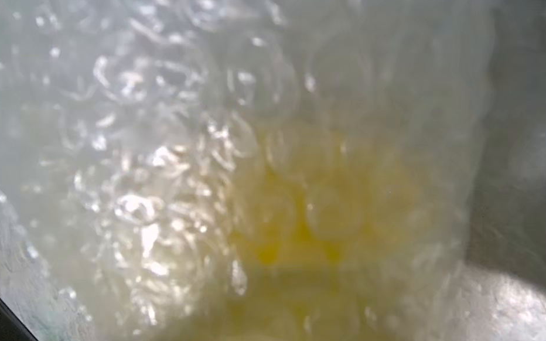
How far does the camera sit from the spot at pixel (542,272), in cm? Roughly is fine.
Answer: As far as I can tell, the spot at pixel (542,272) is 11 cm from the camera.
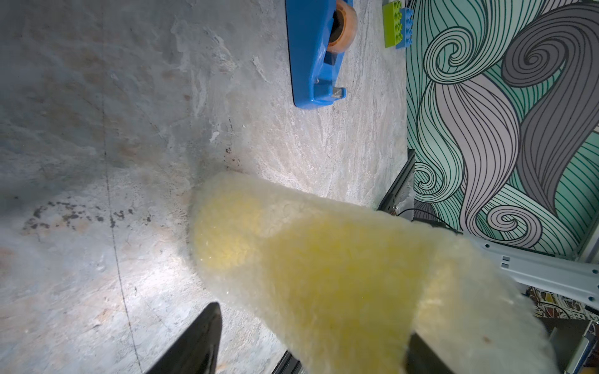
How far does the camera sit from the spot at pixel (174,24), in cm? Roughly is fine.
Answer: As far as I can tell, the spot at pixel (174,24) is 15 cm from the camera.
